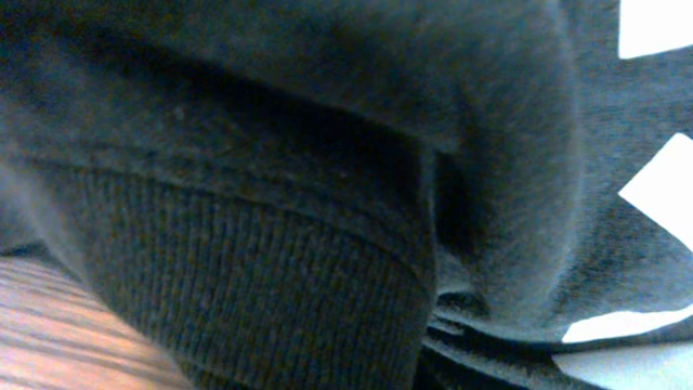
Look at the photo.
[INFO] 3D dist the spot at (373, 299) to the spot at (280, 345): 22 millimeters
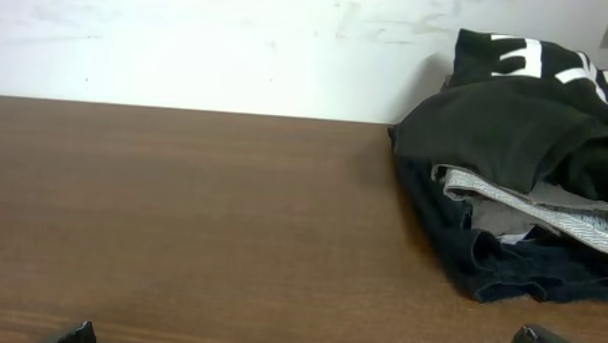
[INFO] 3D dist the spot at (335, 18) to the spot at (72, 312): 439 millimeters
